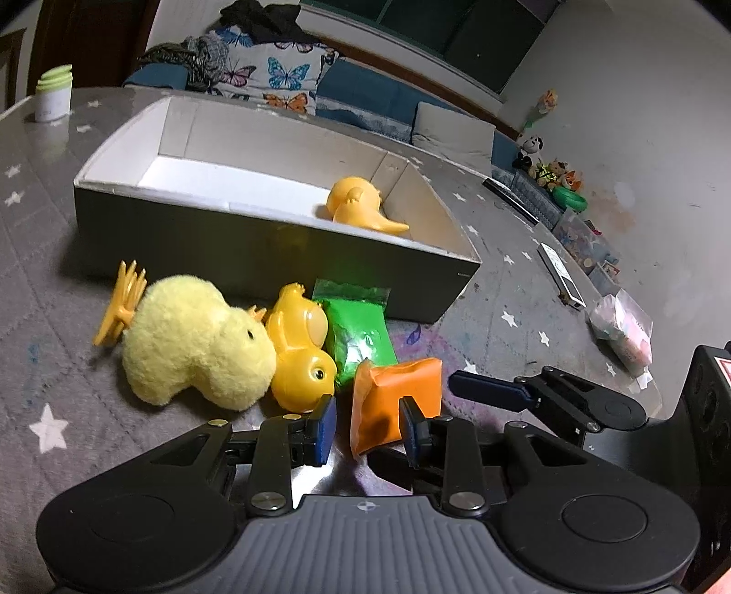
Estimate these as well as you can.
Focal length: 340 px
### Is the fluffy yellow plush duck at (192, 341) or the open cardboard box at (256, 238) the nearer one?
fluffy yellow plush duck

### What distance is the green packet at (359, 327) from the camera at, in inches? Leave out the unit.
8.4

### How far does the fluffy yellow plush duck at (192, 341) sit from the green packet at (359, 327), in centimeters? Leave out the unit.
10.6

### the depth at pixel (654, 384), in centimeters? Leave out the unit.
49.1

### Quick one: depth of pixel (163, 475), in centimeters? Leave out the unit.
6.1

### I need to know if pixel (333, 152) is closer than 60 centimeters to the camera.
Yes.

